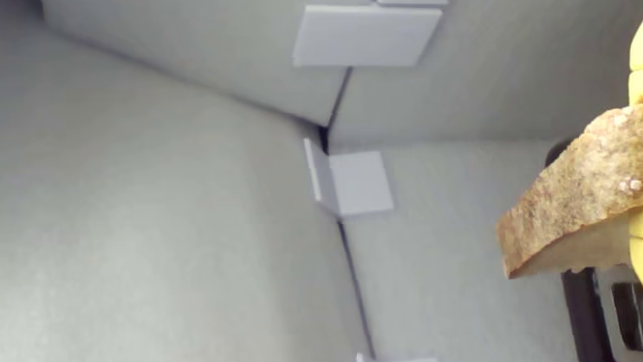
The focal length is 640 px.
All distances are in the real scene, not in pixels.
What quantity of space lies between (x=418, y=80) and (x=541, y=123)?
0.196 m

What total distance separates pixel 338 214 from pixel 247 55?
205 millimetres

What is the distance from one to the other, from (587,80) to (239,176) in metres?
0.403

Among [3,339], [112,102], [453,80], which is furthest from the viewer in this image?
[453,80]

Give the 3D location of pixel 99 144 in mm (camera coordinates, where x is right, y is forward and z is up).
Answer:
(-170, 488, 28)

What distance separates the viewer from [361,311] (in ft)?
2.158

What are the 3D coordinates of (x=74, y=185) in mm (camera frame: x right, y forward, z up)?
(-175, 451, -3)

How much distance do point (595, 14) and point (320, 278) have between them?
361 mm

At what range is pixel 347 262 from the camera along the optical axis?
0.672 m

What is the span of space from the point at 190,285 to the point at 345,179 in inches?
11.56

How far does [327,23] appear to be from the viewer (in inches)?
22.60

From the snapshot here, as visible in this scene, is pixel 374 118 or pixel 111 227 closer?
pixel 111 227

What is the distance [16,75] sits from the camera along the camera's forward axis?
1.524 ft

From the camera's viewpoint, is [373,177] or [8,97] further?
[373,177]

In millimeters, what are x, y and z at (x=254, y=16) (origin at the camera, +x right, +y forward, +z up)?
(-58, 555, 142)

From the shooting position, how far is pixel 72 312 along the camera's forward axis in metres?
0.399

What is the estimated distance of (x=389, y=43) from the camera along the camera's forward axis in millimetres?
609

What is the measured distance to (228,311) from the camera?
489 mm

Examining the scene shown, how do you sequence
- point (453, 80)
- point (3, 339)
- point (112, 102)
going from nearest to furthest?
1. point (3, 339)
2. point (112, 102)
3. point (453, 80)

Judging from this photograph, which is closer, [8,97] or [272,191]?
[8,97]

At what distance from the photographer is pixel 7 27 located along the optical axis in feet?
1.578

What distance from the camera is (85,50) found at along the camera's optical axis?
53.3 centimetres

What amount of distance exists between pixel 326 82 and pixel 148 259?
27.7 cm
